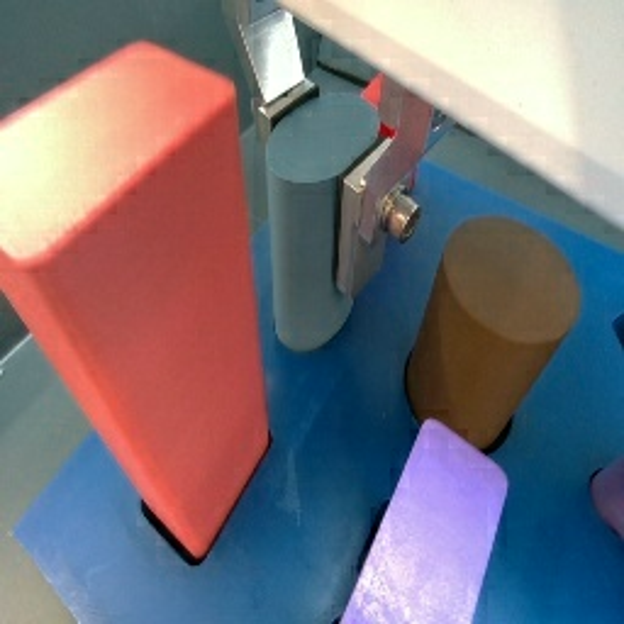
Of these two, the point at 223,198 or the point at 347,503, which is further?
the point at 347,503

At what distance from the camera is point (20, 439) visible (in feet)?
0.625

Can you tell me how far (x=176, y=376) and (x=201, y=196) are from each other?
0.029m

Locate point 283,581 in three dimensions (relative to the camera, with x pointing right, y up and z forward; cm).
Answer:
(-0.7, -6.4, 11.9)

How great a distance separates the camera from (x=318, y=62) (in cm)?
38.6

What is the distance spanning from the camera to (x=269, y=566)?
0.397 ft

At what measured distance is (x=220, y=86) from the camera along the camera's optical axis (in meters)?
0.065

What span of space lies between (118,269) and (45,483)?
0.560ft

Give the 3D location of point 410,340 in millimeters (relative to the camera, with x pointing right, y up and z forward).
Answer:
(46, -9, 165)

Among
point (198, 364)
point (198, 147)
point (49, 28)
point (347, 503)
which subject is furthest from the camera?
point (49, 28)

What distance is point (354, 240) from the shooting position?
0.401ft

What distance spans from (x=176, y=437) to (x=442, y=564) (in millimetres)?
59

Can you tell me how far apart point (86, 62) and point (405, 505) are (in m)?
0.247

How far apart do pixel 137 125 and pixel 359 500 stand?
0.111 m

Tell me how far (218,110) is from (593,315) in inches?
7.28

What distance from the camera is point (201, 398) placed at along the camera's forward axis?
0.291 ft

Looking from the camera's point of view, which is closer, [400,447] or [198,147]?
[198,147]

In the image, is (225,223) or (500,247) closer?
(225,223)

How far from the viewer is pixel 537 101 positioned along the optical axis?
60 mm

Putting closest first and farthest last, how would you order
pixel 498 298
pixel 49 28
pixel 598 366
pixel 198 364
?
pixel 198 364 < pixel 498 298 < pixel 598 366 < pixel 49 28

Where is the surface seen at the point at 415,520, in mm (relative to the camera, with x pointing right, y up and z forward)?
(23, -32, 78)

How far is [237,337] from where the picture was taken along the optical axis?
94 millimetres

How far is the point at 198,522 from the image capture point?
0.110 m
